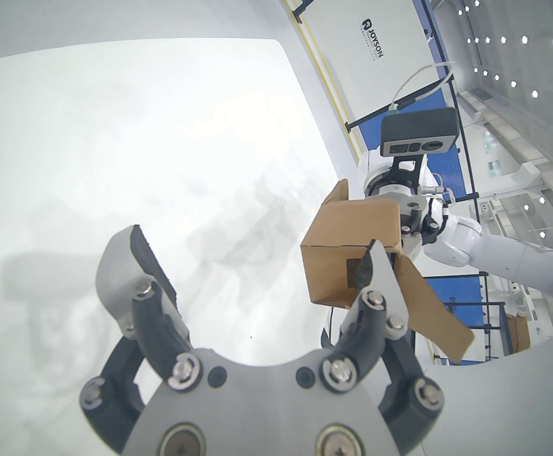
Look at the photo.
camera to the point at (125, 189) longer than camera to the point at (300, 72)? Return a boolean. False
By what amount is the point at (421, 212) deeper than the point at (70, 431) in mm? About 75 millimeters
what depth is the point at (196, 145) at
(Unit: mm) About 285 millimeters
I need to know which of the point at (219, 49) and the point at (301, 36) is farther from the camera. The point at (301, 36)
